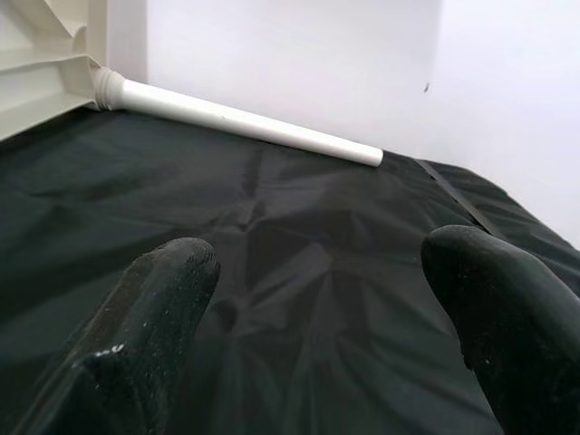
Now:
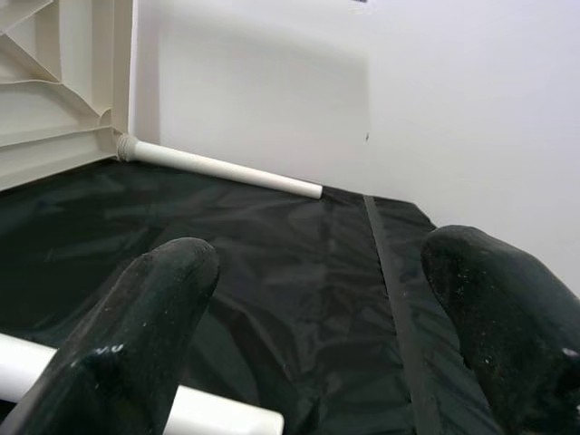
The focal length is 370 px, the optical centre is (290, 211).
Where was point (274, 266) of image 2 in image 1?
[403, 286]
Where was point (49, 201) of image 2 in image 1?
[10, 183]
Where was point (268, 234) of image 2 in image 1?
[353, 225]
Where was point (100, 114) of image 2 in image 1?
[71, 34]
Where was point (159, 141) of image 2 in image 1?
[146, 82]
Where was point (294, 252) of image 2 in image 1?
[406, 255]
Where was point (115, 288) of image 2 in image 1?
on the gripper
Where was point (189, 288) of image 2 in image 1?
on the gripper
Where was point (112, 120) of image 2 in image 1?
[88, 44]
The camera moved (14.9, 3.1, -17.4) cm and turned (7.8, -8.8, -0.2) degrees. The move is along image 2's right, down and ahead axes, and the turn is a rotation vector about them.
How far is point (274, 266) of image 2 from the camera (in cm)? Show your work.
In image 1: (403, 286)
Lens distortion: small
Corrected for the turn = (403, 286) rotated by (-7.8, 8.8, 0.2) degrees = (474, 348)
Parallax in x = 474 - 274 = 200 px
Pixels from centre = 474 - 290 = 184 px
Depth = (focal length · move right - pixels from centre · move ahead) / parallax = (370 · 14.9 - 184 · (-17.4)) / 200 = (5513 - (-3201.6)) / 200 = 8714.6 / 200 = 43.6 cm
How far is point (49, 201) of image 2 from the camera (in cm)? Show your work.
In image 1: (10, 183)
Lens distortion: small
Corrected for the turn = (10, 183) rotated by (-7.8, 8.8, 0.2) degrees = (91, 233)
Parallax in x = 91 - 49 = 42 px
Pixels from centre = 91 - 290 = -199 px
Depth = (focal length · move right - pixels from centre · move ahead) / parallax = (370 · 14.9 - (-199) · (-17.4)) / 42 = (5513 - 3462.6) / 42 = 2050.4 / 42 = 48.8 cm
